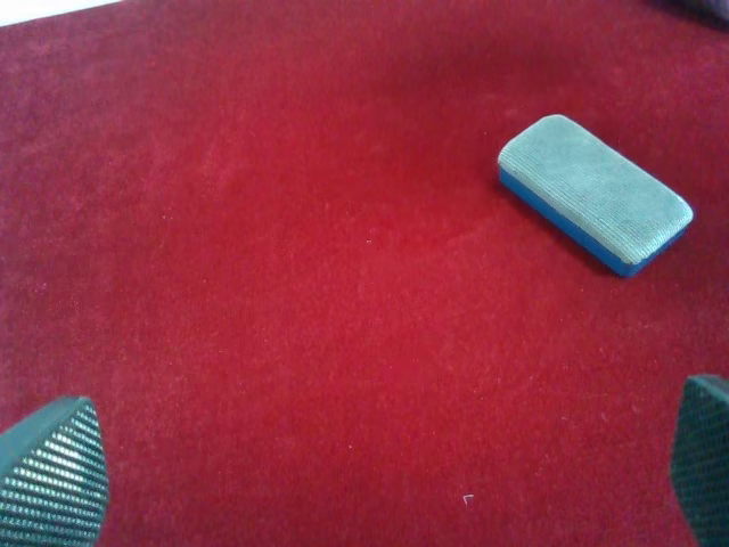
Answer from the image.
**Would you say the point at (x=237, y=389) is behind the point at (x=33, y=176), depth-wise, from the camera's view? Reply YES or NO.**
NO.

**How far from the camera would you say the point at (x=686, y=495) is? Answer in cm.**
11.7 centimeters.

**Camera distance of the point at (x=96, y=496)? Answer in cm.**
11.6 centimeters.

**what is distance of the point at (x=586, y=18) to the camera
Answer in cm.**
53.4 centimeters.

**Quick one: the point at (x=218, y=479) or the point at (x=175, y=119), which is farther out from the camera?**
The point at (x=175, y=119).

